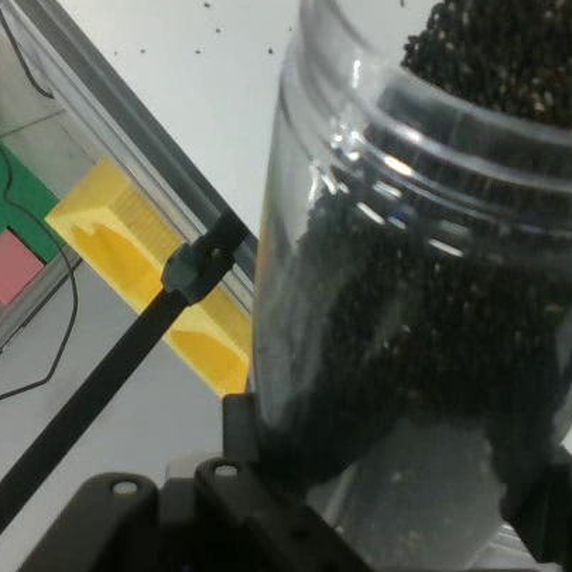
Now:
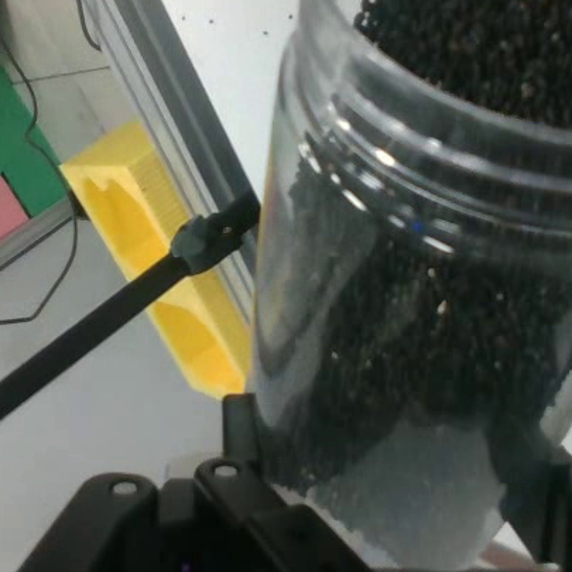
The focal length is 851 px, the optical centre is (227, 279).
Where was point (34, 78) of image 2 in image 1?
[17, 127]
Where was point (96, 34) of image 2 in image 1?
[45, 82]
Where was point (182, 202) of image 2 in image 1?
[171, 229]
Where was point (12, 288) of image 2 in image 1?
[42, 338]
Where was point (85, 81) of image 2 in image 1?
[60, 122]
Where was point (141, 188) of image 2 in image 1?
[127, 225]
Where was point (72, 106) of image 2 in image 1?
[60, 146]
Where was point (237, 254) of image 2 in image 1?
[238, 270]
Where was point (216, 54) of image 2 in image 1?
[157, 82]
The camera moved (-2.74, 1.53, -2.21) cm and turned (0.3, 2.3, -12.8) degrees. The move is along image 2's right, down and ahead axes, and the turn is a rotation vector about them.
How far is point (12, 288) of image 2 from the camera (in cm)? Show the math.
In image 1: (42, 338)
Lens distortion: small
Without the rotation = (42, 338) rotated by (-0.3, -2.3, 12.8) degrees = (-3, 296)
Shift in x = -3 − 12 = -15 px
Pixels from centre = -3 − 227 = -230 px
Depth = (focal length × move right − pixels from centre × move ahead) / shift = (851 × (-2.74) − (-230) × (-2.21)) / (-15) = (-2331.74 − 508.3) / (-15) = -2840.04 / (-15) = 189.3 cm
